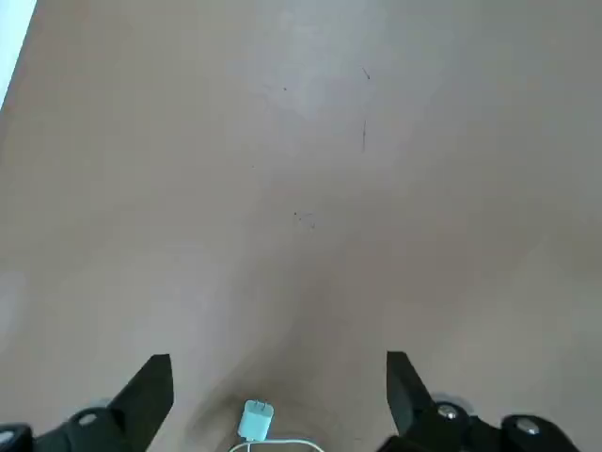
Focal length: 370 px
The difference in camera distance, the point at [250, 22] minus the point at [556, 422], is -12.3 centimetres.
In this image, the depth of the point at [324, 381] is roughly 53.5 centimetres.
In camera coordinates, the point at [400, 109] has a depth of 44.8 centimetres.
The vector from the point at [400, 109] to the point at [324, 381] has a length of 39.2 centimetres.
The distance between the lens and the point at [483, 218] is 47.8 centimetres.
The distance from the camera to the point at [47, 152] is 46.1 centimetres.
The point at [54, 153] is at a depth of 46.1 centimetres.
